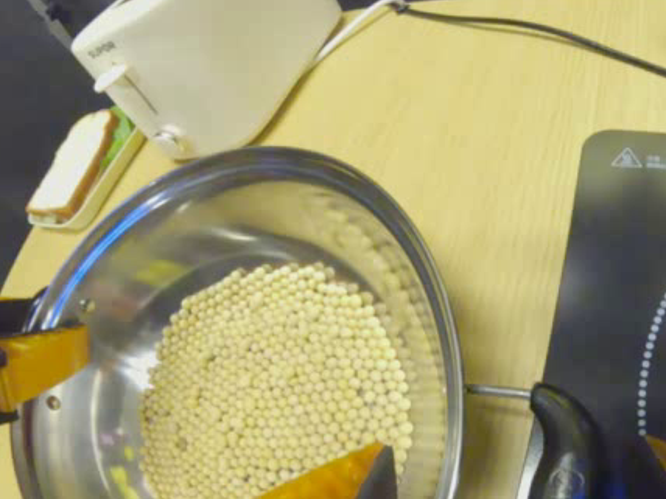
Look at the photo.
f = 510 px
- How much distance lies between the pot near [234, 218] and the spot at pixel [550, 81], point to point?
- Approx. 9.3 in
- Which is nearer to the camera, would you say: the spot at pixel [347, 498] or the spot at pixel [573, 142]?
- The spot at pixel [347, 498]
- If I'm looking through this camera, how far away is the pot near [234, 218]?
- Approx. 10.5 in
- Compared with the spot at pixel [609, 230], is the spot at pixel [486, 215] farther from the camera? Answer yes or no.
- Yes
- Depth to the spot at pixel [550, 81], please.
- Approx. 12.4 in
